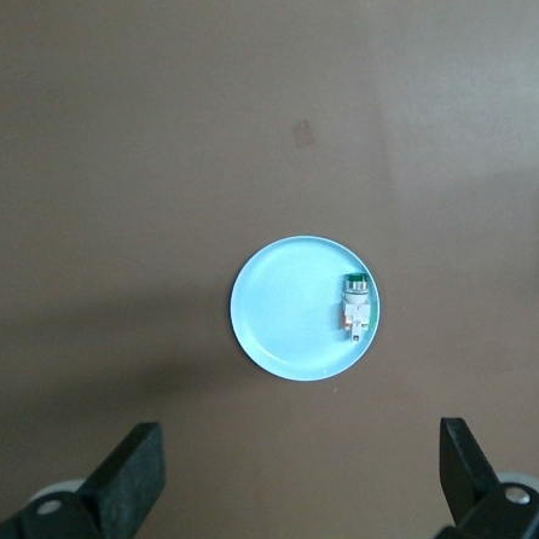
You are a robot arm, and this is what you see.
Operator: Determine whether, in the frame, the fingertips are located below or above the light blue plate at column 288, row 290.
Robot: below
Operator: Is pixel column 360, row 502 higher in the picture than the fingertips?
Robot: no
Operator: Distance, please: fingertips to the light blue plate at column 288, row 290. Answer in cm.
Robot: roughly 42.8 centimetres
